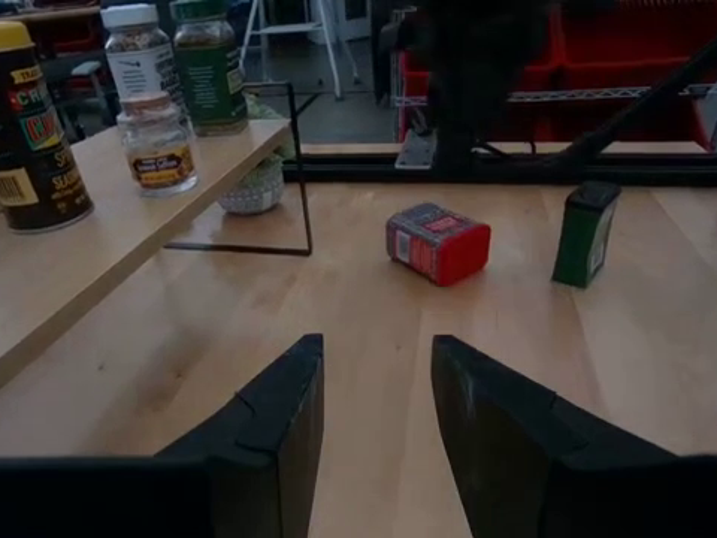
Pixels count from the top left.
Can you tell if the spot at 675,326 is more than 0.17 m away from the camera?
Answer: yes
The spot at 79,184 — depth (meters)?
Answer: Around 0.29 m.
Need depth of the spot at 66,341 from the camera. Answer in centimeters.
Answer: Roughly 42 cm from the viewpoint.
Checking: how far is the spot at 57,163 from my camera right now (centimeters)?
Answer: Maybe 27 cm.
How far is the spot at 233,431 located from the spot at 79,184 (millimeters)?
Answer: Best guess: 283 mm.
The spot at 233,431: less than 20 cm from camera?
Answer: yes
